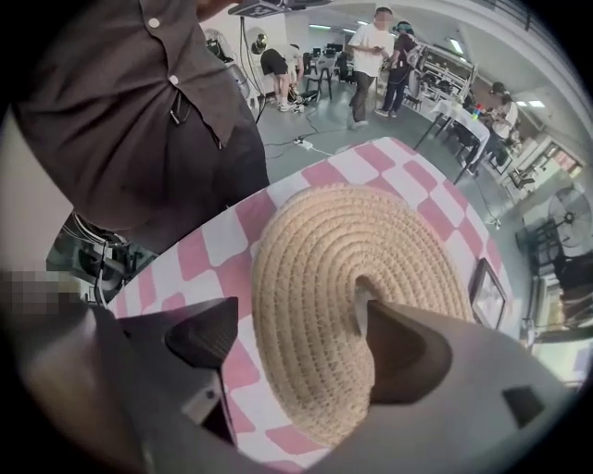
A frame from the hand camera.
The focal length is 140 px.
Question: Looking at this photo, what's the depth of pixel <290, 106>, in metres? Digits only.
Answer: 1.816

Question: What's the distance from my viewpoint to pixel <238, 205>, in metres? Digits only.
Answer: 0.239

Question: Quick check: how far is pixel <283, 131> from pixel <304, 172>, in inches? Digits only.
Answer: 70.1

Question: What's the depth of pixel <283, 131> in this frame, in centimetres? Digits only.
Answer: 155.3

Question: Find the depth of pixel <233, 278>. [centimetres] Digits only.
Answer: 19.3

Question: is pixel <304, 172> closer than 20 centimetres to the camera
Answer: no

